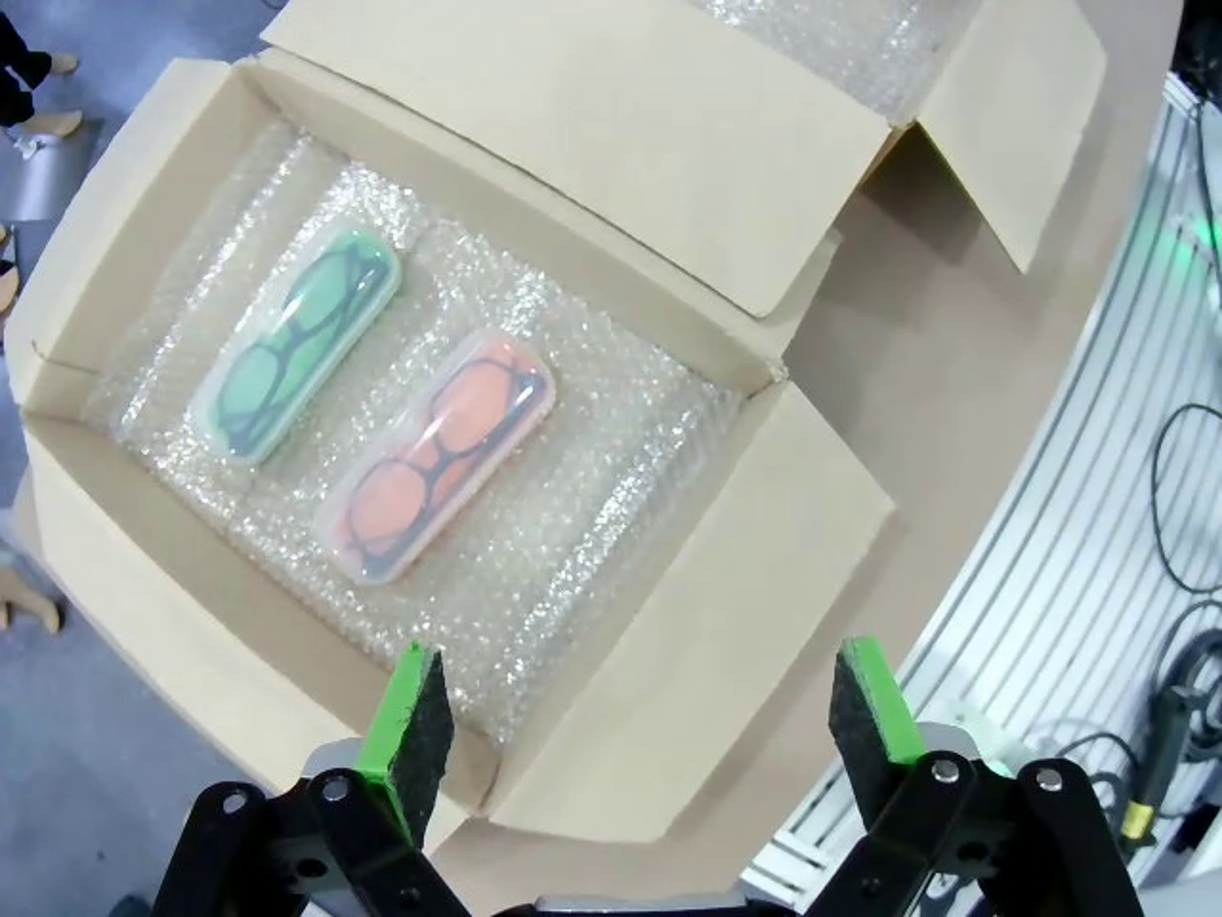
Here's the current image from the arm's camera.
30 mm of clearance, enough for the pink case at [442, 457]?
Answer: no
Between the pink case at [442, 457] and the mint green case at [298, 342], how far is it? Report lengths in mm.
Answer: 112 mm
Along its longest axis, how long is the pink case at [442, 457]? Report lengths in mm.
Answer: 175 mm
